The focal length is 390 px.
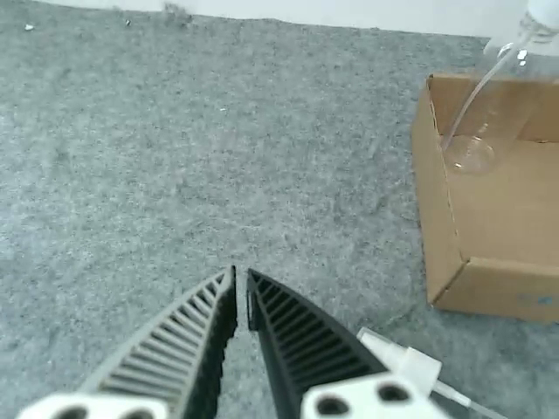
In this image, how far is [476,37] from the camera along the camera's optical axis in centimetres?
41.4

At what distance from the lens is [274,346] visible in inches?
3.72

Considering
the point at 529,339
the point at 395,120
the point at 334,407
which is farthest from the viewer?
the point at 395,120

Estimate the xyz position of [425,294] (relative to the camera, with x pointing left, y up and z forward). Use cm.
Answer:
(-9.1, -5.1, 24.5)

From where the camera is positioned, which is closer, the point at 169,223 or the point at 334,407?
the point at 334,407

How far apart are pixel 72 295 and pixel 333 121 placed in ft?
0.756

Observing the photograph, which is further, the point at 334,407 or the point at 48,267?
the point at 48,267

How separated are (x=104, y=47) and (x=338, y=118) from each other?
0.230m

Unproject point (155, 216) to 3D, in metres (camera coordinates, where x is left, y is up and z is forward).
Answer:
(0.083, -0.002, 0.268)

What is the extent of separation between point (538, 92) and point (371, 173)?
12.3 centimetres

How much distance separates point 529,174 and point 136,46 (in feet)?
1.185

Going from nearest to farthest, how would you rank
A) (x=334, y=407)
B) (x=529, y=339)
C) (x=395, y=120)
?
(x=334, y=407), (x=529, y=339), (x=395, y=120)

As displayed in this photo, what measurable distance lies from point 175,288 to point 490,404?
184mm

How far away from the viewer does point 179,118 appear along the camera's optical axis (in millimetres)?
326

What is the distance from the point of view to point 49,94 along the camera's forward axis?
1.078 ft

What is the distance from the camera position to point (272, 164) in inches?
11.87

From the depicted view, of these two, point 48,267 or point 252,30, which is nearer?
point 48,267

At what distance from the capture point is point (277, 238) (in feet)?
0.860

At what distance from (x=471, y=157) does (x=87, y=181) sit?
287 mm

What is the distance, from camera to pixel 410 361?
19.5cm

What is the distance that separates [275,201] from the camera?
0.281 metres

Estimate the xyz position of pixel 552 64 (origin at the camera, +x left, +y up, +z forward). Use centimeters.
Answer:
(-18.3, 10.0, 26.3)

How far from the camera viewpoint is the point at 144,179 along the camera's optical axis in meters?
0.285
